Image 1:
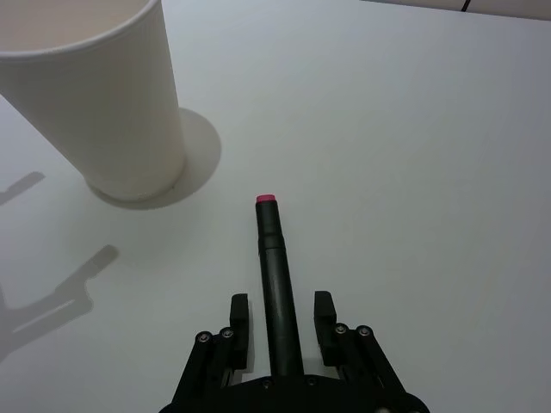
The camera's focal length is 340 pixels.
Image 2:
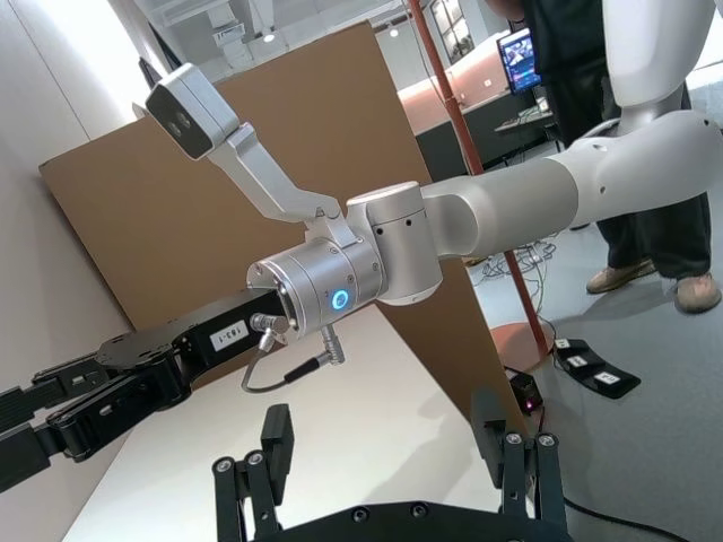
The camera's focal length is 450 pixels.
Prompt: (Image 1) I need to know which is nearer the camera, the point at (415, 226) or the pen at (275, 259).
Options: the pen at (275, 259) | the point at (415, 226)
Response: the pen at (275, 259)

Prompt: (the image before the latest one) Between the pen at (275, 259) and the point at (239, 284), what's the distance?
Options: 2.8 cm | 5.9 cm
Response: 2.8 cm

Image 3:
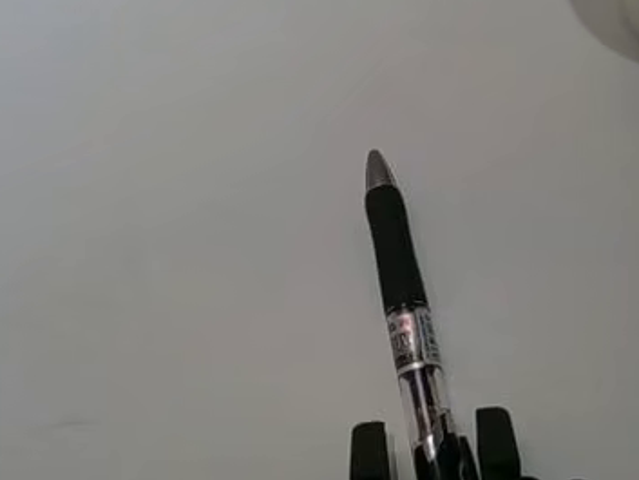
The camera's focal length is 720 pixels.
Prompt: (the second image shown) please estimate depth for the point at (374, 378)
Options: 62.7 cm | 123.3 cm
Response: 62.7 cm

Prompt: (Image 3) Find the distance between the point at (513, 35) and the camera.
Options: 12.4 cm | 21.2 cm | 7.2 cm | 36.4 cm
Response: 21.2 cm

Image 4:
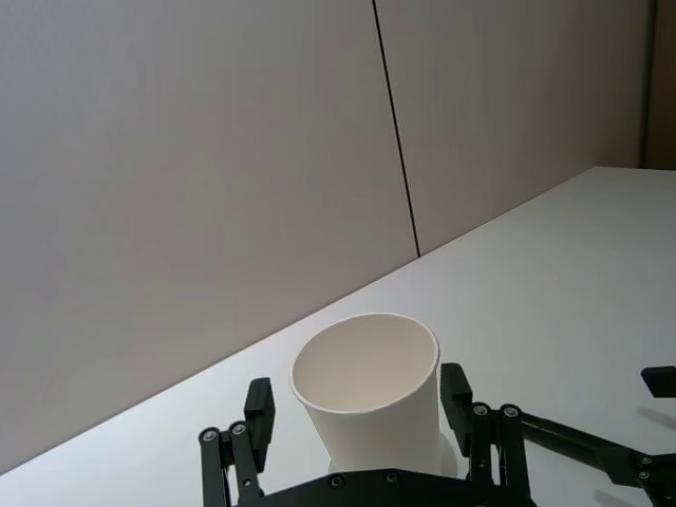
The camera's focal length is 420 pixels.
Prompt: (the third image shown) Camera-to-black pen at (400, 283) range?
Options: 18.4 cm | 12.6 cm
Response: 18.4 cm

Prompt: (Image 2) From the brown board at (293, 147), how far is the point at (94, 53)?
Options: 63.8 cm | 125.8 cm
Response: 125.8 cm

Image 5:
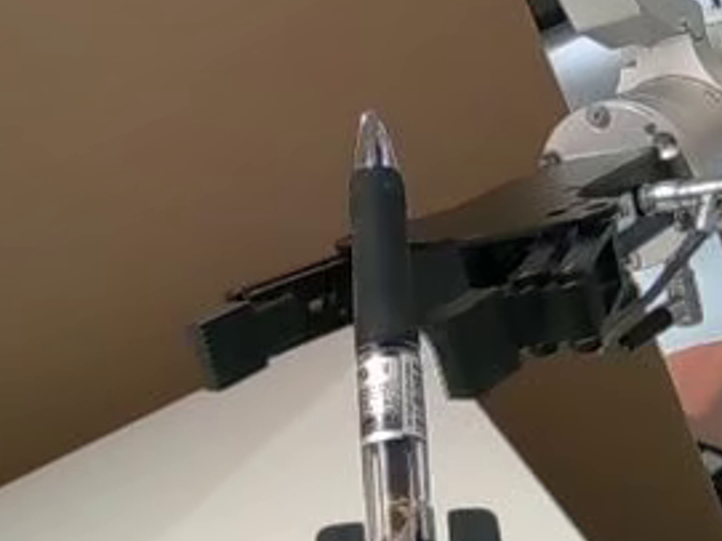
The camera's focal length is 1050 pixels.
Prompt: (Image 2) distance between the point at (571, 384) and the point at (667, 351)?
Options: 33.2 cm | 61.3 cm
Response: 33.2 cm

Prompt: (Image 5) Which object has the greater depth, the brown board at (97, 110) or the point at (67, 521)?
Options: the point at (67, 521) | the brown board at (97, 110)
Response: the brown board at (97, 110)

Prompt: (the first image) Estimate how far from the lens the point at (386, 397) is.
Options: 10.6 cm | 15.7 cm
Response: 10.6 cm

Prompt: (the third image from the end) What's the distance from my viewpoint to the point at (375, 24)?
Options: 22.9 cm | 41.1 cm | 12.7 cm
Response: 22.9 cm

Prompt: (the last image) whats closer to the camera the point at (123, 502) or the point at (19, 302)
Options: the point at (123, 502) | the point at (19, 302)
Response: the point at (123, 502)

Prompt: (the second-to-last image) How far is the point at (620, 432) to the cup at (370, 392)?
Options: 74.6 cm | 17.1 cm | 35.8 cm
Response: 17.1 cm

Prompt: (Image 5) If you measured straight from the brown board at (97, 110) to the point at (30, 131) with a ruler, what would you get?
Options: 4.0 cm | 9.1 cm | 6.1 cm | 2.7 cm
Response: 6.1 cm

